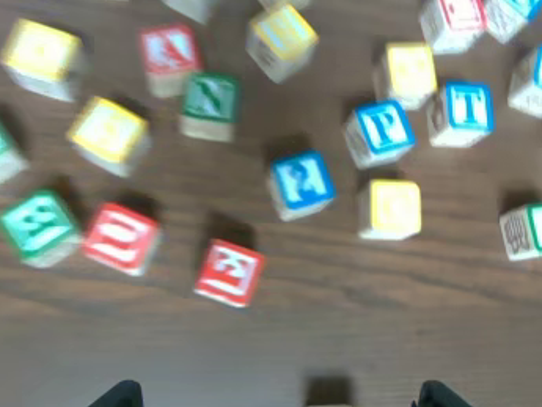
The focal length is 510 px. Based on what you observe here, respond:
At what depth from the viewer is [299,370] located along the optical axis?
0.30m

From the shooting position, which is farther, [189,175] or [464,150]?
[464,150]

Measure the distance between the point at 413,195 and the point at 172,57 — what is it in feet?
0.54

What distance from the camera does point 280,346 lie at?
0.993 feet

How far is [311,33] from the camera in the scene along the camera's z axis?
1.058 ft

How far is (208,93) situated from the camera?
0.996 ft

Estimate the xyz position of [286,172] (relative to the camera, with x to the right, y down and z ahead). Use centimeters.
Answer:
(0.9, -1.8, 29.9)

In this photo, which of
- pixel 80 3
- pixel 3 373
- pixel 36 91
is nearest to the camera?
pixel 3 373

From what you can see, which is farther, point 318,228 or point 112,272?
point 318,228

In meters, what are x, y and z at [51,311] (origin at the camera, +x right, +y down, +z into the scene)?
(-0.126, 0.062, 0.290)

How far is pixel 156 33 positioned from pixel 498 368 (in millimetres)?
296

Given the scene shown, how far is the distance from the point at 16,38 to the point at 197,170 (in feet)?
0.41

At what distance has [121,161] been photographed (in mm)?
292

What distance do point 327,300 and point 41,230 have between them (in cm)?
16.9

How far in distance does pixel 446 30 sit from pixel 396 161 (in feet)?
0.30

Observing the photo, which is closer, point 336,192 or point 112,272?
point 112,272

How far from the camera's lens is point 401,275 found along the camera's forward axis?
1.062 feet

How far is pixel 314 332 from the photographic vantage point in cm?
30.8

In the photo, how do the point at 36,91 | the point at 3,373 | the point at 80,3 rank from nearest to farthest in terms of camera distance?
the point at 3,373, the point at 36,91, the point at 80,3

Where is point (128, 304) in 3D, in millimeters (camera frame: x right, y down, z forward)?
(-84, 59, 297)

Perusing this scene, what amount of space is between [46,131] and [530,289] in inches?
12.85

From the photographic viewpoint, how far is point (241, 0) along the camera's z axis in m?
0.36

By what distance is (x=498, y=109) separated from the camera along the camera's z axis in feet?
1.19
